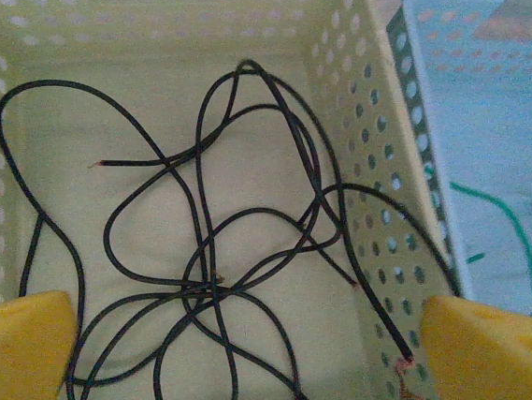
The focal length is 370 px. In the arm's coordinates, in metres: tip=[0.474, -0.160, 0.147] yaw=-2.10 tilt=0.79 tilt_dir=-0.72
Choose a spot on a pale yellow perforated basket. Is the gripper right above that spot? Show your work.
Pale yellow perforated basket: pixel (29, 21)
Going straight down, the gripper lands at: (205, 304)
Error right in the picture ~ -0.107 m
Error up in the picture ~ 0.147 m
Picture right, in the arm's axes = (cos(yaw), sin(yaw)) = (cos(-2.10), sin(-2.10)) = (-0.505, -0.863)
Picture up, in the arm's axes = (-sin(yaw), cos(yaw)) = (0.863, -0.505)
Move = error right * picture right + error up * picture up = -0.107 * (-0.505, -0.863) + 0.147 * (0.863, -0.505) = (0.181, 0.018) m
New position = tip + move = (0.474, -0.160) + (0.181, 0.018) = (0.655, -0.142) m
Length of the move = sqrt(0.181**2 + 0.018**2) = 0.182 m
Lined up (within 0.02 m)? 0.182 >= 0.02, so no
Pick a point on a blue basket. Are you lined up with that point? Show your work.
Blue basket: pixel (478, 91)
Going straight down, the gripper lands at: (205, 304)
Error right in the picture ~ 0.202 m
Error up in the picture ~ 0.156 m
Picture right, in the arm's axes = (cos(yaw), sin(yaw)) = (cos(-2.10), sin(-2.10)) = (-0.505, -0.863)
Picture up, in the arm's axes = (-sin(yaw), cos(yaw)) = (0.863, -0.505)
Move = error right * picture right + error up * picture up = 0.202 * (-0.505, -0.863) + 0.156 * (0.863, -0.505) = (0.033, -0.253) m
New position = tip + move = (0.474, -0.160) + (0.033, -0.253) = (0.507, -0.413) m
Length of the move = sqrt(0.033**2 + (-0.253)**2) = 0.255 m
Lined up (within 0.02 m)? 0.255 >= 0.02, so no
